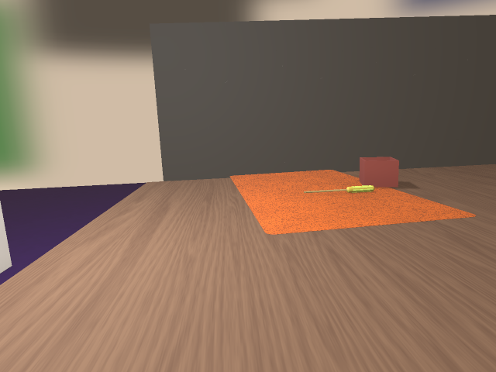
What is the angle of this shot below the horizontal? 10 deg
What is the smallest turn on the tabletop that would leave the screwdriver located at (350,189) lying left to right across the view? 4 deg
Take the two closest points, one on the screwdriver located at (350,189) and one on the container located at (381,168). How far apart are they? 3.5cm
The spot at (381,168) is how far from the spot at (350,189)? 8.8cm
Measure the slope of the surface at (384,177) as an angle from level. 90 deg
